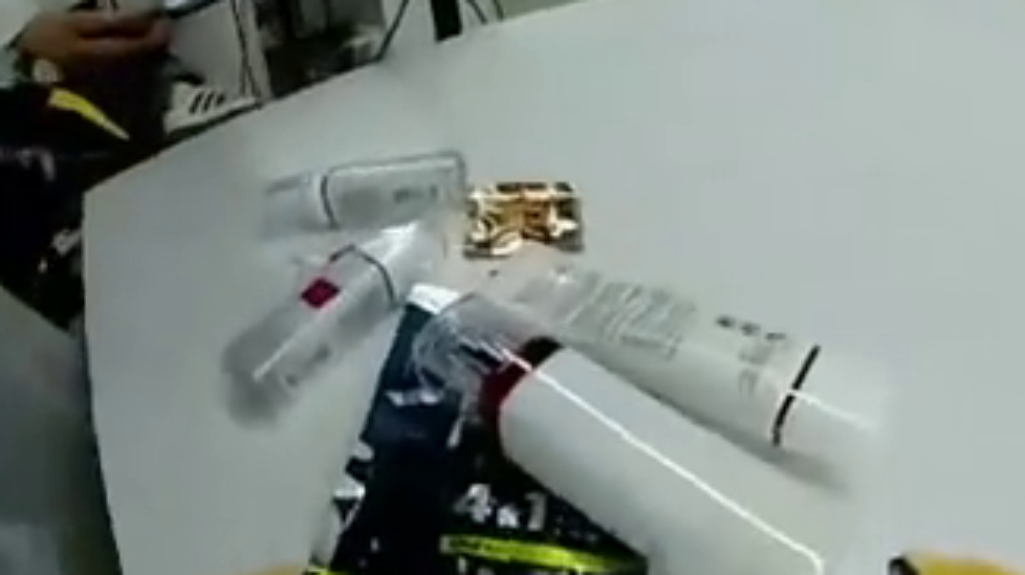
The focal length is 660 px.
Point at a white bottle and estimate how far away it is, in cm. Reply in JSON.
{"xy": [696, 504], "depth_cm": 19.1}
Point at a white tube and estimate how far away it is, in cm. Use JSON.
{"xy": [775, 391], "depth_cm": 23.1}
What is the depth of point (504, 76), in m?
0.518
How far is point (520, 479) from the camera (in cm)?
23.3
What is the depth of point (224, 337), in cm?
29.7
